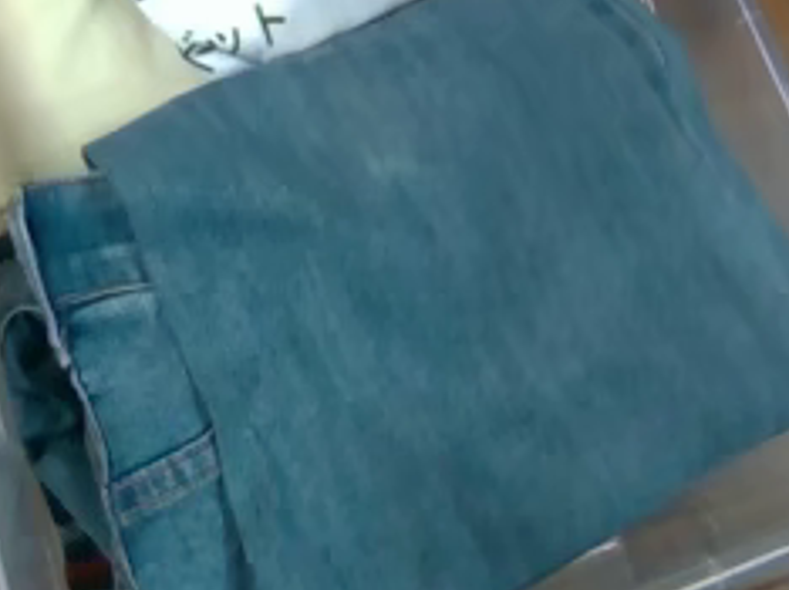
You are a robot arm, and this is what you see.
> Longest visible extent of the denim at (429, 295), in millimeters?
237 mm
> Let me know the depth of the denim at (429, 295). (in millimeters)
323 mm
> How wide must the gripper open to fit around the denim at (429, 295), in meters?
0.168 m
